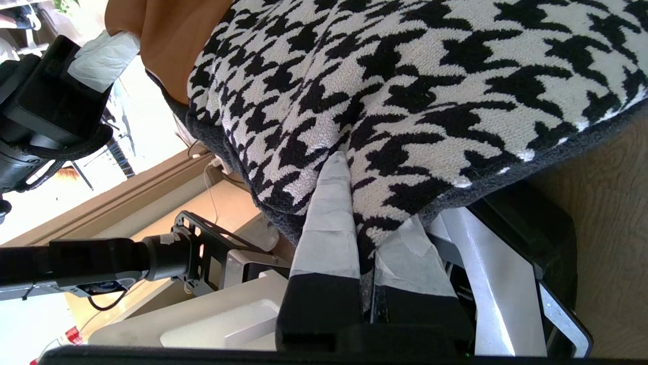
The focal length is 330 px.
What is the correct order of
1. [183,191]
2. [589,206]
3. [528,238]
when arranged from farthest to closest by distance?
[183,191] > [589,206] > [528,238]

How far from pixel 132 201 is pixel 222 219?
15.15 inches

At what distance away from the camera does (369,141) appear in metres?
0.123

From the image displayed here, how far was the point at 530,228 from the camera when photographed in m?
0.417

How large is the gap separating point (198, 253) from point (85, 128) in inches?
21.75

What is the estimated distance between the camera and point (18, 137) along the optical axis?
0.278m

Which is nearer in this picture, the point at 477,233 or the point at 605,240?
the point at 477,233

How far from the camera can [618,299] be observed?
589 millimetres

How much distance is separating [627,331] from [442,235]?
1.531 ft

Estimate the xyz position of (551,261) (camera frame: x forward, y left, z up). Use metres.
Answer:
(0.413, -0.288, -0.102)

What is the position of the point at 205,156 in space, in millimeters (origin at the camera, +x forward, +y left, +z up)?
(1570, 576, 122)

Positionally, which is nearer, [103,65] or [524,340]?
[103,65]

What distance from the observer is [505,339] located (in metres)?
0.463

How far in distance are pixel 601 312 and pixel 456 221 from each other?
457 millimetres

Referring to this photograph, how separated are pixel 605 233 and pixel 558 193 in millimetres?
97

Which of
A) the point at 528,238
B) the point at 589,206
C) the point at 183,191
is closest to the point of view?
the point at 528,238

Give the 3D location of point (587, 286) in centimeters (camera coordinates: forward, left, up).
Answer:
(61.7, -50.1, -19.9)

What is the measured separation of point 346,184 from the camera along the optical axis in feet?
0.383

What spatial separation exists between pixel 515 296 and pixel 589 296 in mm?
327

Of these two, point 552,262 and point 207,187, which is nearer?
point 552,262

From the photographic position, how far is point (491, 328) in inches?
18.49

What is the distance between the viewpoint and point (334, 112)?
0.441ft

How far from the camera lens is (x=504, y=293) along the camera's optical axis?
0.441 meters
